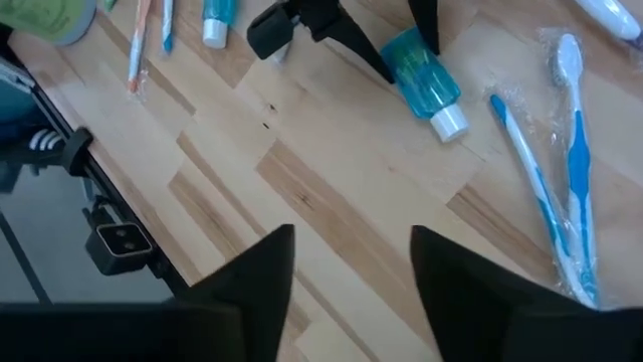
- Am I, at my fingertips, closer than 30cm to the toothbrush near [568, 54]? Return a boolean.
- True
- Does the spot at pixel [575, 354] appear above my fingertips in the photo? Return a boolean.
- False.
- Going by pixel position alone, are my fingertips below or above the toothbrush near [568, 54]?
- Below.
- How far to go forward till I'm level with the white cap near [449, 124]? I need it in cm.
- 14.3cm.
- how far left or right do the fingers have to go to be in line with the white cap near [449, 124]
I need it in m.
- Right 0.083m.
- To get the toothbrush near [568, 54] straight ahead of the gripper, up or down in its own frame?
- Up.
